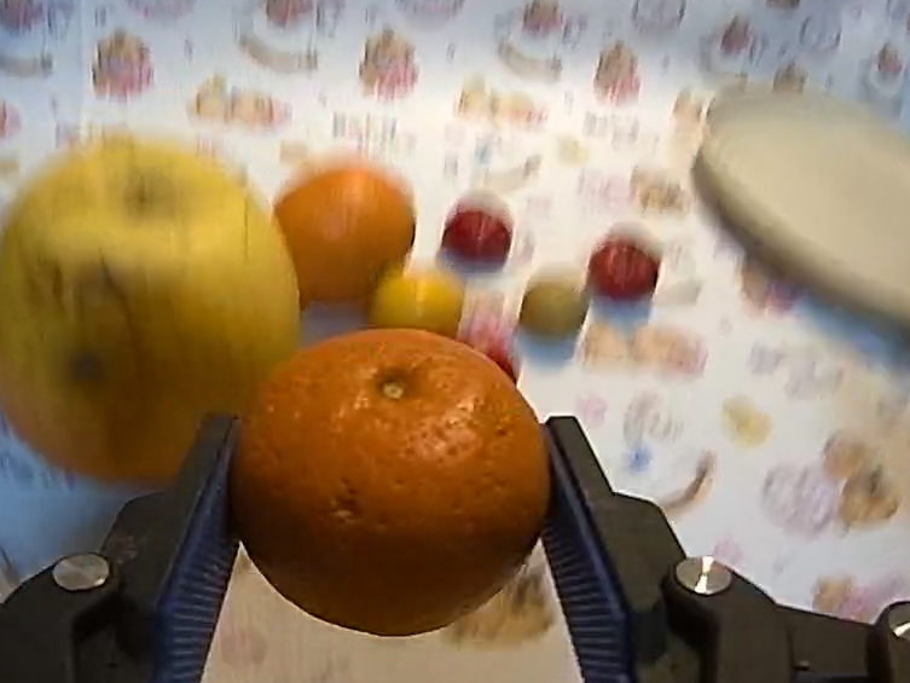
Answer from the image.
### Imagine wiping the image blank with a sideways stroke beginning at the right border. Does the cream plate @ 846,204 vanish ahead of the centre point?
yes

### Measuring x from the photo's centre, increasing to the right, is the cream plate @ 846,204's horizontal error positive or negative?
positive

